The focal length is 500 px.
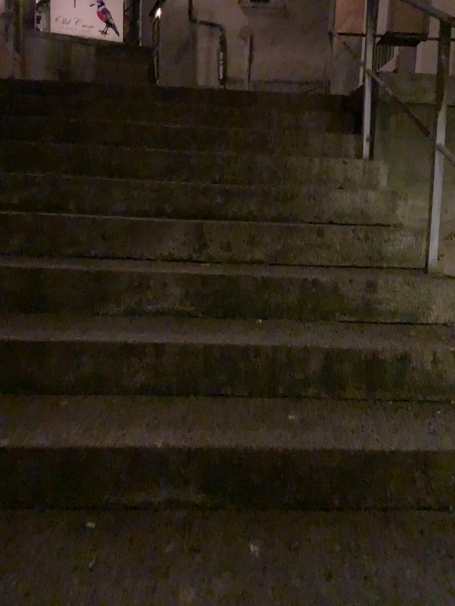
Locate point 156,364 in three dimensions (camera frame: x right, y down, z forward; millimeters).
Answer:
(-204, 198, 1458)

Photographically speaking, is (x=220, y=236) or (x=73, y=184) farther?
(x=73, y=184)

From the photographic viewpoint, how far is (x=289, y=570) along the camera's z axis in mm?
1019

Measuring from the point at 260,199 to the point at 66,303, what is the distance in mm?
1062

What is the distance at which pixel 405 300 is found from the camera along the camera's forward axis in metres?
1.80

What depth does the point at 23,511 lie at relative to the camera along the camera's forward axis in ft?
3.84

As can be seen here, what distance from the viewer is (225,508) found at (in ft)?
3.94

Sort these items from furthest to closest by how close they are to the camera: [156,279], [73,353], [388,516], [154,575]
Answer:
[156,279]
[73,353]
[388,516]
[154,575]

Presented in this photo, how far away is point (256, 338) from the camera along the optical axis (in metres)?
1.54

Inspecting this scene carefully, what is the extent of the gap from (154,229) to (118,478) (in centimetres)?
117

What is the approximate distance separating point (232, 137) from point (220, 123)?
231 millimetres

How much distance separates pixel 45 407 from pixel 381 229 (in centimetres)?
154

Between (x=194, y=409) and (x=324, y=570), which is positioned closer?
(x=324, y=570)

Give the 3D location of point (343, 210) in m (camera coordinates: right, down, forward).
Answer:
(0.54, -0.40, 2.32)

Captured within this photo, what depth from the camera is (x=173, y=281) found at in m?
1.75

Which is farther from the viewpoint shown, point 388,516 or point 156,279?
point 156,279

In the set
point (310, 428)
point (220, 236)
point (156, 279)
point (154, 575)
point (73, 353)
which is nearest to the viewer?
point (154, 575)

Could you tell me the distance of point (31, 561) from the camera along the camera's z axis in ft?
3.32

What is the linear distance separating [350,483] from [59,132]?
247 cm

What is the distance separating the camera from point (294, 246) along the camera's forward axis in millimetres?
2057

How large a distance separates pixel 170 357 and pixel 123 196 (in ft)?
3.61

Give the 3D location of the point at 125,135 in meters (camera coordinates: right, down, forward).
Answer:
(-0.58, -0.93, 2.89)

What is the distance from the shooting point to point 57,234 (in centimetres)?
203
